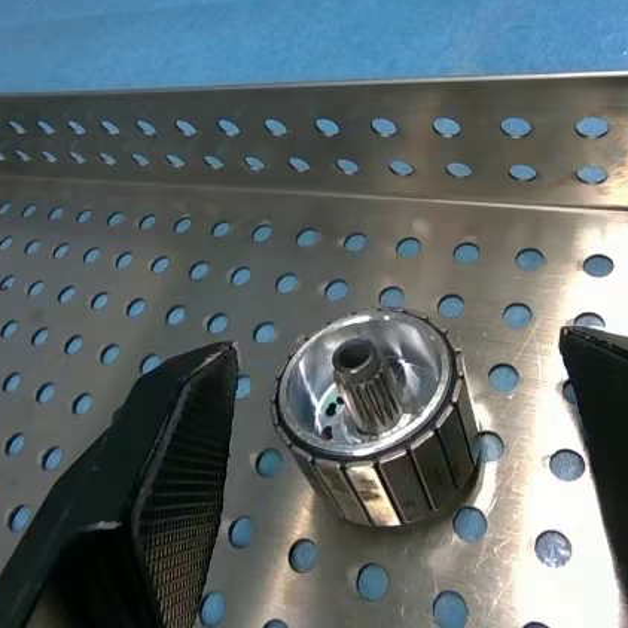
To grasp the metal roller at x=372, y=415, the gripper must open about 3 cm.
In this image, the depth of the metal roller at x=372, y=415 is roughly 10 cm.
